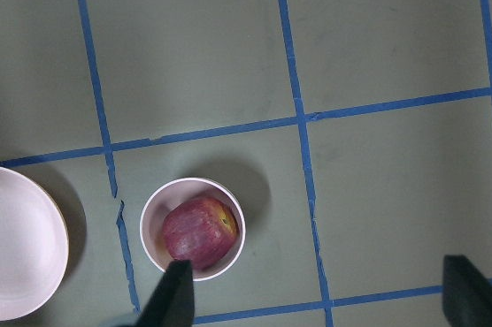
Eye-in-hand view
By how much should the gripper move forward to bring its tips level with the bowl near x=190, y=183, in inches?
13.5 inches forward.
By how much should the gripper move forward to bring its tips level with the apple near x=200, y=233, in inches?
11.6 inches forward.
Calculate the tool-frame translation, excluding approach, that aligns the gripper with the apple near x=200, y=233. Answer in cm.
You'd move 11.0 centimeters to the left and 10.3 centimeters down.
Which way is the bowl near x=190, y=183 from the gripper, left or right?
Left, that's it.
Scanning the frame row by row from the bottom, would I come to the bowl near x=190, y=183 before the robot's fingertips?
No.
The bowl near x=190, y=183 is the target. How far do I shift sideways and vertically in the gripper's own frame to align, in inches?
The in-plane displacement from the gripper axis to the bowl near x=190, y=183 amounts to 5.2 inches to the left and 2.3 inches down.
